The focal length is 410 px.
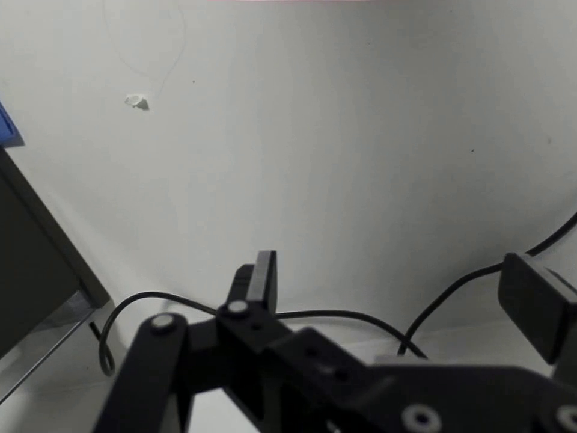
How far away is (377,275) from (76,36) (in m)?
0.382

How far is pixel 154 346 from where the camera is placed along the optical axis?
10.0 cm

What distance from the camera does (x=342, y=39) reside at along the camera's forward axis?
341 mm

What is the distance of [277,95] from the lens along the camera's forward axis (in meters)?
0.377

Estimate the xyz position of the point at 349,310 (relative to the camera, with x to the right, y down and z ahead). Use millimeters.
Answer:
(70, 107, 469)

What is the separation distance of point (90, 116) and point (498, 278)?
0.450 metres

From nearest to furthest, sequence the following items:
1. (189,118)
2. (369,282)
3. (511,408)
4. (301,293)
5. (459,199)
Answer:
(511,408), (459,199), (189,118), (369,282), (301,293)

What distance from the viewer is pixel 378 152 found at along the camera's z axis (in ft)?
1.235

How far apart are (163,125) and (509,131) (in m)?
0.325

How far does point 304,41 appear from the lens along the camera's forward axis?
13.77 inches

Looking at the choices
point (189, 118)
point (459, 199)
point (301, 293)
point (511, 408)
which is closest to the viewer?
point (511, 408)

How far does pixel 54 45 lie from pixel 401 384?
1.520 ft

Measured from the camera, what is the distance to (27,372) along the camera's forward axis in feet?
1.589

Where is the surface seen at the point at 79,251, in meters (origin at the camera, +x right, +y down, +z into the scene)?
(-0.267, 0.045, 0.538)

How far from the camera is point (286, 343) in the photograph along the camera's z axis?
9.4 centimetres

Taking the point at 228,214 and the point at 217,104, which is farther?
the point at 228,214

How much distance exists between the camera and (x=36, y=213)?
1.654 ft

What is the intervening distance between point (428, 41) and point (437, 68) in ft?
0.074

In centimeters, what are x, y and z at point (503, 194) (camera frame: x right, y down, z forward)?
(19.5, -2.0, 36.3)

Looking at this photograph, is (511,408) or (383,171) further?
(383,171)

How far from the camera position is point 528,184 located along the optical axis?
35.4 cm

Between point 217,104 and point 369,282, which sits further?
point 369,282

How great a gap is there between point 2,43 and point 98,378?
474 millimetres
